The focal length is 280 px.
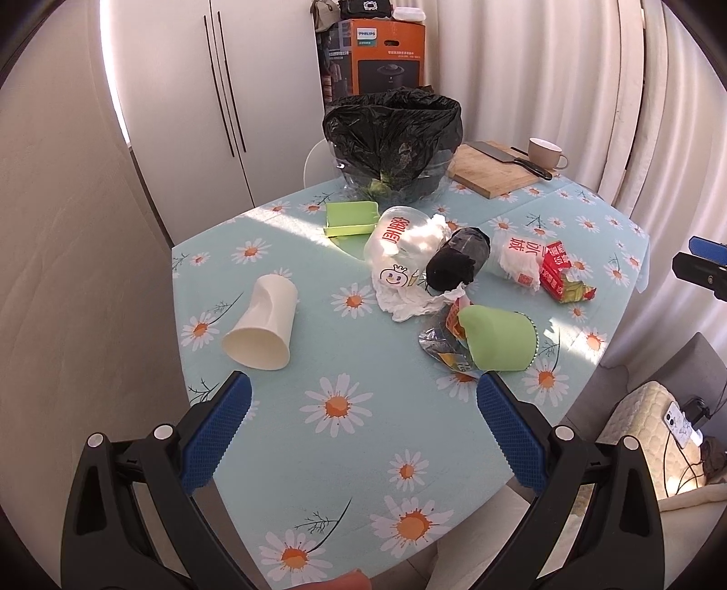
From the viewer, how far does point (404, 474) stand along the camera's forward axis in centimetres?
20.4

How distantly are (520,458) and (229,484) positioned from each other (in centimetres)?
25.1

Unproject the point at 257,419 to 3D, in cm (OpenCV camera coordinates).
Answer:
(-10.4, 12.3, 24.4)

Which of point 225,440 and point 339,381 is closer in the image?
point 225,440

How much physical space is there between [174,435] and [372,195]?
0.438 metres

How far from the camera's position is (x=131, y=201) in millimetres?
728

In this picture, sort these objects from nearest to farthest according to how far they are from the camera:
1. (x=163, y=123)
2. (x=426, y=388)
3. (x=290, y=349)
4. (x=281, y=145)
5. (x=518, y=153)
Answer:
1. (x=426, y=388)
2. (x=290, y=349)
3. (x=518, y=153)
4. (x=163, y=123)
5. (x=281, y=145)

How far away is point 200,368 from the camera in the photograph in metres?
0.283

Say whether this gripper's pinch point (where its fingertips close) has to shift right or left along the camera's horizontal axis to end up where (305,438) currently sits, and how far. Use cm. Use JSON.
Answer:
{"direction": "left", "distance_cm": 5.3}

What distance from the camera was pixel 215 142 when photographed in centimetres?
106.2

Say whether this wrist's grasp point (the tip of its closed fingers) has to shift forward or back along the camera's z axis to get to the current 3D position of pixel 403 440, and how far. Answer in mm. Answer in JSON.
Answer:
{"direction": "forward", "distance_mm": 96}

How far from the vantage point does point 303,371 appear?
0.280 m

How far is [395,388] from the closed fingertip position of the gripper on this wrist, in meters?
0.147

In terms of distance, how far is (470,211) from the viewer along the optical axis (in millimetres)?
471

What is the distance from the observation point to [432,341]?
28.6cm

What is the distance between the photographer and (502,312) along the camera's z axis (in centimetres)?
25.9

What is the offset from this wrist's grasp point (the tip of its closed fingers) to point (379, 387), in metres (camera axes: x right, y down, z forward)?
(0.016, 0.056, 0.134)

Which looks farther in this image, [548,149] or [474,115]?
[474,115]

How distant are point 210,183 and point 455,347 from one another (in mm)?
1402

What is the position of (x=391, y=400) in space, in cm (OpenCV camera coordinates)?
(2.8, 10.1, 25.4)

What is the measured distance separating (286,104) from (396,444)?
58.51 inches

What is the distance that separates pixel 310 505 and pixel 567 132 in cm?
127.1

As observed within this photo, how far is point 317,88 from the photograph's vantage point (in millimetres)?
1158

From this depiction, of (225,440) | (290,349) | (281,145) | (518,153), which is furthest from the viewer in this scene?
(281,145)

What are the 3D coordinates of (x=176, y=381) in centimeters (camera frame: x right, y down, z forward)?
(-52.4, 24.2, 63.2)

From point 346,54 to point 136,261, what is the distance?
1195 mm

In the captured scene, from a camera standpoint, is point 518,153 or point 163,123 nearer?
point 518,153
